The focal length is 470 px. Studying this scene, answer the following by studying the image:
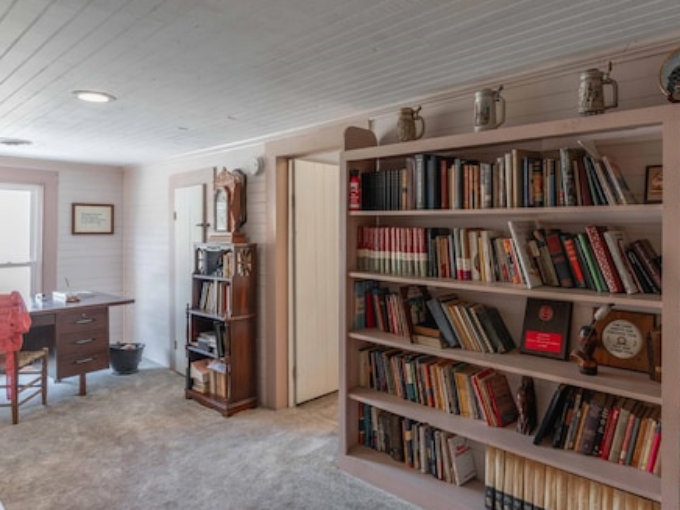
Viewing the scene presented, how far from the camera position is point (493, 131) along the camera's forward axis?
6.98 feet

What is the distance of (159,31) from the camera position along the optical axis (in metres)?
1.86

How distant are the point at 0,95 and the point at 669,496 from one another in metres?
3.71

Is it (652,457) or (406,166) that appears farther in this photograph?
(406,166)

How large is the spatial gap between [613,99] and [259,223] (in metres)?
2.72

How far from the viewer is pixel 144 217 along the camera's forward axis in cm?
544

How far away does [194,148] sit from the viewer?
14.7ft

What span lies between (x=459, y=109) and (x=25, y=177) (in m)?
4.63

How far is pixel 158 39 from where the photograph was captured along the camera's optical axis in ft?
6.35

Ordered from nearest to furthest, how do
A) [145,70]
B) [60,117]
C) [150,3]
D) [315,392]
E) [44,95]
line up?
[150,3] → [145,70] → [44,95] → [60,117] → [315,392]

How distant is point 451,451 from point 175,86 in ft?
7.98

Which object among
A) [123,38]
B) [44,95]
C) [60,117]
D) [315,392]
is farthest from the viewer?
[315,392]

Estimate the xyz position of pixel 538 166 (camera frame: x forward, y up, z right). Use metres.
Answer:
(2.09, 0.40, 0.90)

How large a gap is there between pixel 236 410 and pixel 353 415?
125 centimetres

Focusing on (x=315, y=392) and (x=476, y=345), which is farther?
(x=315, y=392)

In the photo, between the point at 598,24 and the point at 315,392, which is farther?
the point at 315,392

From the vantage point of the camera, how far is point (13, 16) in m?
1.73

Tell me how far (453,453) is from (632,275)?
1.29 meters

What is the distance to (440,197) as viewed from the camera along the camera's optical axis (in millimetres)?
2475

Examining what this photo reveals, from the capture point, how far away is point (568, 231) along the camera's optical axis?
2219 mm

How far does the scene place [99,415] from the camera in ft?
12.4

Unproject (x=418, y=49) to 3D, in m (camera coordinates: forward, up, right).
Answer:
(2.02, 0.89, 0.34)

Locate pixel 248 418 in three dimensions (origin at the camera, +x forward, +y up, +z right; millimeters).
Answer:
(3667, -1244, -686)
